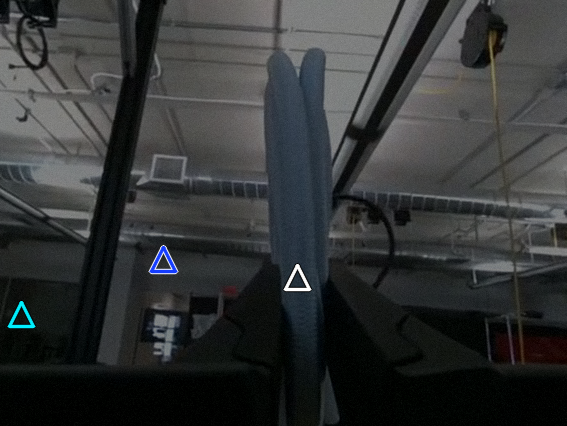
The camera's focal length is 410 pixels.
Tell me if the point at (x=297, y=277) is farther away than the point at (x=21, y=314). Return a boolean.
false
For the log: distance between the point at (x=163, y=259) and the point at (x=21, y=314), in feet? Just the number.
5.8
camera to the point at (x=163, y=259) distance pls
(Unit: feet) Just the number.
16.6
